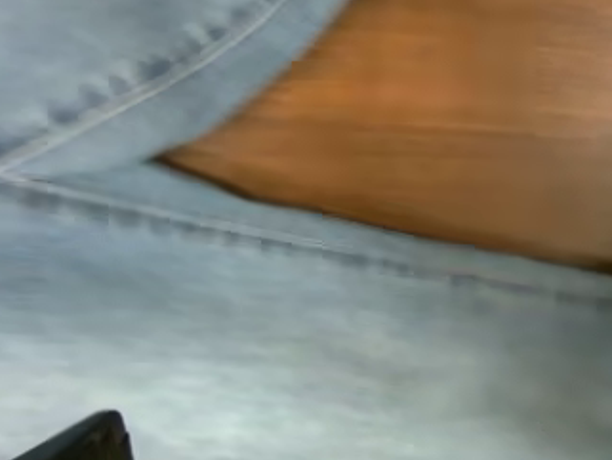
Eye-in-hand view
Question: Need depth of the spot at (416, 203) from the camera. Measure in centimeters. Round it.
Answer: Looks like 30 centimeters.

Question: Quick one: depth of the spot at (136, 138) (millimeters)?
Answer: Roughly 271 millimeters from the viewpoint.

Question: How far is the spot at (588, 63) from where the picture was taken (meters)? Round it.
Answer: Roughly 0.28 meters.

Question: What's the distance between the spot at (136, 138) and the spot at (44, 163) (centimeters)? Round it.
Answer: My estimate is 4 centimeters.

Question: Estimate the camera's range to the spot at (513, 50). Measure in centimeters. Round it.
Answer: 28 centimeters or so.

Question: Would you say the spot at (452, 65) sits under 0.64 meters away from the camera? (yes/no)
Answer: yes

